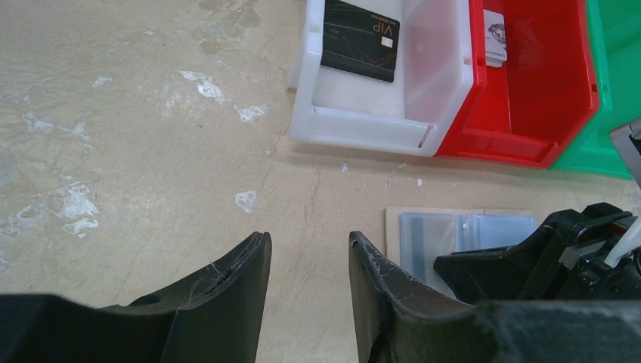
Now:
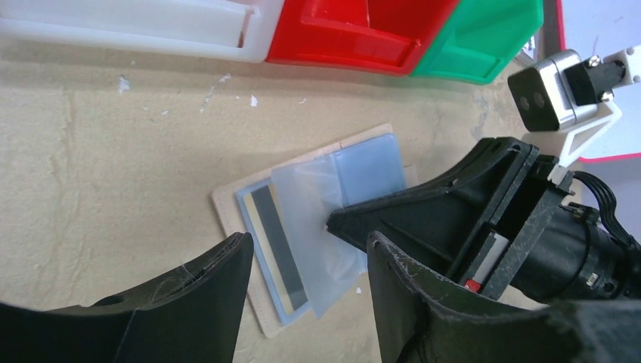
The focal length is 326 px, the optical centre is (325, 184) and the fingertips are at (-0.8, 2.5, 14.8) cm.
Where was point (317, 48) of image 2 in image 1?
[471, 149]
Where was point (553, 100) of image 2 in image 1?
out of view
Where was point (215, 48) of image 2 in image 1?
[402, 147]
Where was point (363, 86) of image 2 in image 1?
[506, 176]
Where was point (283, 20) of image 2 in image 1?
[450, 131]
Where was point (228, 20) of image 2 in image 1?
[416, 131]
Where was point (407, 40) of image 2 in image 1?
[546, 142]
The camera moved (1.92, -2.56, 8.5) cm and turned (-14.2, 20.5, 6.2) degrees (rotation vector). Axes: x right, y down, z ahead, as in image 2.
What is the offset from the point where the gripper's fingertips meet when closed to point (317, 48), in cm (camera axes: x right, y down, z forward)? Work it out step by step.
Same point in image 1: (471, 149)
Lens distortion: small, but the point shifts too little to triangulate reliably
Estimated depth ~ 18.7 cm
Right of the camera = (x - centre x) * depth / focal length = (317 - 325) * 18.7 / 326 = -0.5 cm
Down from the camera = (y - centre y) * depth / focal length = (48 - 184) * 18.7 / 326 = -7.8 cm
From the fingertips = (right, down, depth) - fingertips = (-0.5, -7.8, 18.7) - (-0.8, 2.5, 14.8) = (0.3, -10.3, 3.9) cm
Between the fingers? no
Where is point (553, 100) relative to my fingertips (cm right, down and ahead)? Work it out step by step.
Same point in image 1: out of view, so can't triangulate
Estimated depth ~ 18.0 cm
Right of the camera ~ 12.8 cm
Down from the camera ~ -4.7 cm
From the fingertips = (right, down, depth) - fingertips = (12.8, -4.7, 18.0) - (-0.8, 2.5, 14.8) = (13.6, -7.2, 3.2) cm
Between the fingers? no
